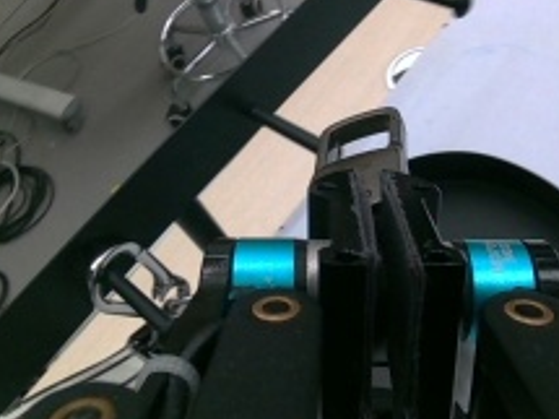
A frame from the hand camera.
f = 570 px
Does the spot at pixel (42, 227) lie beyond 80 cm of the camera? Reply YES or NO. YES.
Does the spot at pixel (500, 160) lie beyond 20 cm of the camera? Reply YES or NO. YES.
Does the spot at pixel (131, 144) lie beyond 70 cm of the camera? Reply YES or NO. YES.
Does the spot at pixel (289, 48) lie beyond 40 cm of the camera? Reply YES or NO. NO.
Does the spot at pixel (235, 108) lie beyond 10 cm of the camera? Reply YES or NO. YES.
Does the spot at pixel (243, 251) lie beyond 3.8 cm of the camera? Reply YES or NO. YES.
